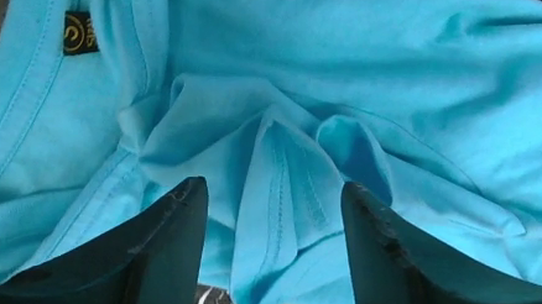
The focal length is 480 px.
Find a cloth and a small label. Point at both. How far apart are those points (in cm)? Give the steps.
Cloth: at (296, 47), depth ≈ 19.0 cm
Small label: at (78, 29), depth ≈ 17.2 cm
Offset in the image plane ≈ 7.9 cm
Depth offset = 19.0 - 17.2 = 1.8 cm
Total distance = sqrt(offset in the image plane^2 + depth offset^2) = sqrt(7.9^2 + 1.8^2) = 8.1 cm
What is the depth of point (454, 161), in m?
0.209
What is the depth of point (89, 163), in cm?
19.4
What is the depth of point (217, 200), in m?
0.169
